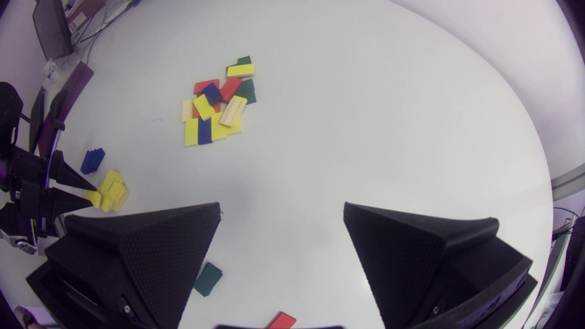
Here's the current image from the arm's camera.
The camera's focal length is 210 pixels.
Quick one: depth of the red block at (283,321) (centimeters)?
18.9 centimetres

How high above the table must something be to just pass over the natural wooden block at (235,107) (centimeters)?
1.6 centimetres

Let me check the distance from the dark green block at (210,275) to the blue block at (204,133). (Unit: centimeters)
18.6 centimetres

